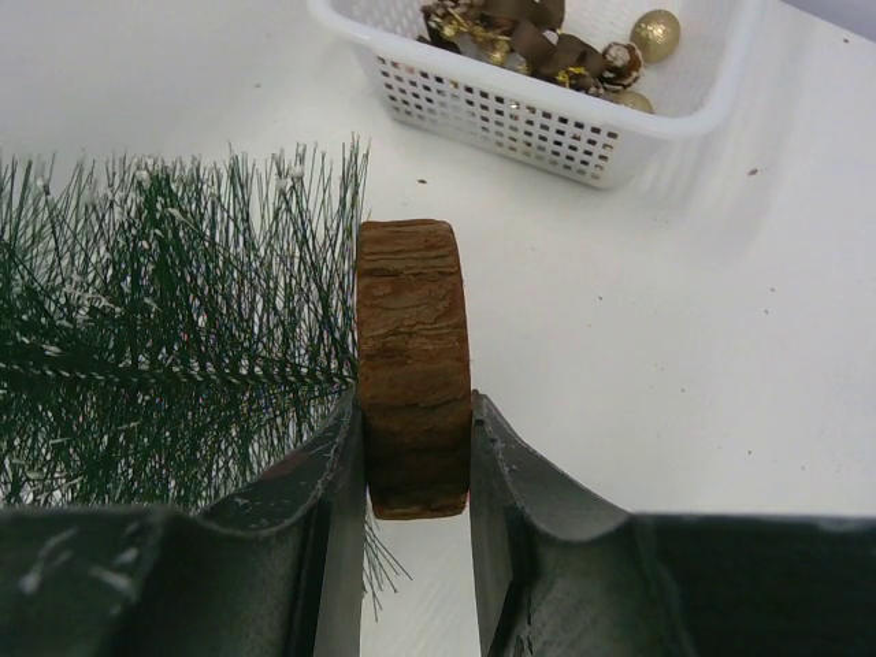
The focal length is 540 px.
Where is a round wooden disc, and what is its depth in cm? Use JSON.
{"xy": [415, 377], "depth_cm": 12.5}
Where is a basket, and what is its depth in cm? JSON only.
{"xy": [597, 143], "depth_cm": 33.7}
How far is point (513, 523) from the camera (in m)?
0.068
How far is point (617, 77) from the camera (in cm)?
39.9
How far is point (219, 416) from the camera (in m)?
0.165
